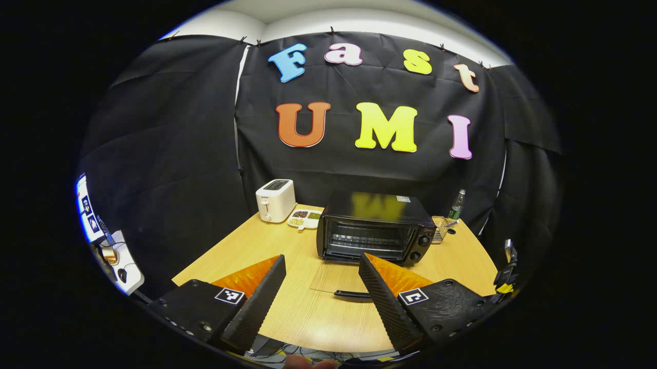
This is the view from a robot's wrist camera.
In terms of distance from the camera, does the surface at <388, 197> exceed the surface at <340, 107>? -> Nope.
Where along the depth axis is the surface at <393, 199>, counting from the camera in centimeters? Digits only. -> 49.9
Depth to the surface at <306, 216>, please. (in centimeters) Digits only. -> 70.4
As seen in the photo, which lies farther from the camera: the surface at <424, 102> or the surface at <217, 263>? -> surface at <424, 102>
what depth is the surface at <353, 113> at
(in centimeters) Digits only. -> 73.8
